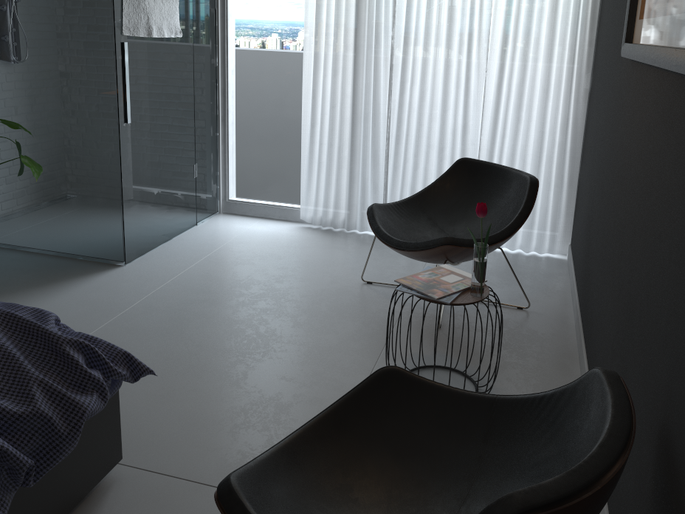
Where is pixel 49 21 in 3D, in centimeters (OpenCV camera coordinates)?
(-160, -129, 348)

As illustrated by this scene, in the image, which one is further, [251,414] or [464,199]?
[464,199]

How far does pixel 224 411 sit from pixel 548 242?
2.58 metres

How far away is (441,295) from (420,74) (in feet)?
6.99

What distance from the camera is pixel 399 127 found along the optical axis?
422 cm

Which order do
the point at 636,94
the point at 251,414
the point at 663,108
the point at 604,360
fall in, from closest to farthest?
1. the point at 663,108
2. the point at 636,94
3. the point at 604,360
4. the point at 251,414

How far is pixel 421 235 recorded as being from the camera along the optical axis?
3.59 meters

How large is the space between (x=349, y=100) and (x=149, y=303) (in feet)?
6.25

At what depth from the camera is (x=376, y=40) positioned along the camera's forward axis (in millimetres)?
4069

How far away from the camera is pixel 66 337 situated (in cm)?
172

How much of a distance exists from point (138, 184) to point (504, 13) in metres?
2.44

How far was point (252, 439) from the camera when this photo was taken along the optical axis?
2.35 m

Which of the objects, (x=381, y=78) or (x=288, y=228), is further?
(x=288, y=228)

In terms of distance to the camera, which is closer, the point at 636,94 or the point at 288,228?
the point at 636,94

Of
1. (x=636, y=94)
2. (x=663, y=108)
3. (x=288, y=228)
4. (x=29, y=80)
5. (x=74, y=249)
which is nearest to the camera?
(x=663, y=108)

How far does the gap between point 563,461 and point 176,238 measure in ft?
10.9

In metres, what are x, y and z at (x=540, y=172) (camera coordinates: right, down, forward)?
(1.26, -0.54, 4.09)

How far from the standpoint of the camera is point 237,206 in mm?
4868

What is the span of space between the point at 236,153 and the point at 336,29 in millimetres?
1229

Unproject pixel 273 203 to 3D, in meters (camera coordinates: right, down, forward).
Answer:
(-0.51, -0.40, 4.81)

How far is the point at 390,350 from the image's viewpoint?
2.98 metres

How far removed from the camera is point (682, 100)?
1.43 metres

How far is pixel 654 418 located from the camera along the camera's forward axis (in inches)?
57.2
